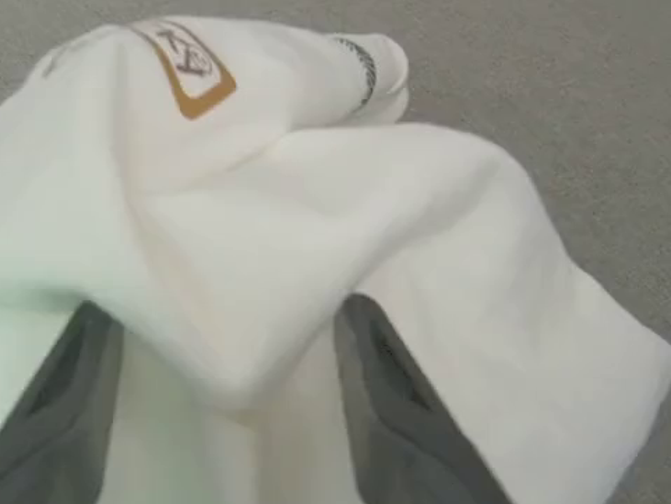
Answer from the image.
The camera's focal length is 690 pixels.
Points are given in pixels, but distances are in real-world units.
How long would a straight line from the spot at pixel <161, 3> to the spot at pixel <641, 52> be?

Close to 10 inches.

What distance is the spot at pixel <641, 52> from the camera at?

The depth is 16 inches.

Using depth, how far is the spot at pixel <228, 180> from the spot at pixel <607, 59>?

About 12 inches apart.

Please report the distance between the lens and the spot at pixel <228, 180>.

5 inches or so.

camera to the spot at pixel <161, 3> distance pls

12 inches or so.

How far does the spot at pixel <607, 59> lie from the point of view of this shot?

About 15 inches.

